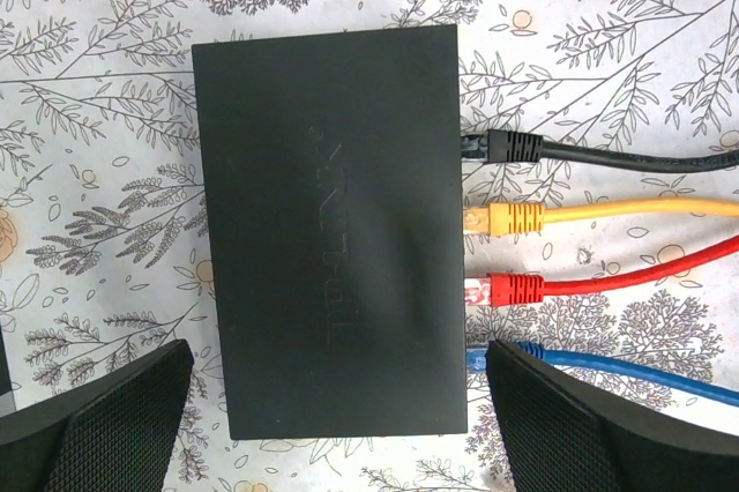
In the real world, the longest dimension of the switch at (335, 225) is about 6.2 in.
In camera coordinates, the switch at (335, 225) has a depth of 7.5 in.
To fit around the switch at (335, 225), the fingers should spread 3.9 in.
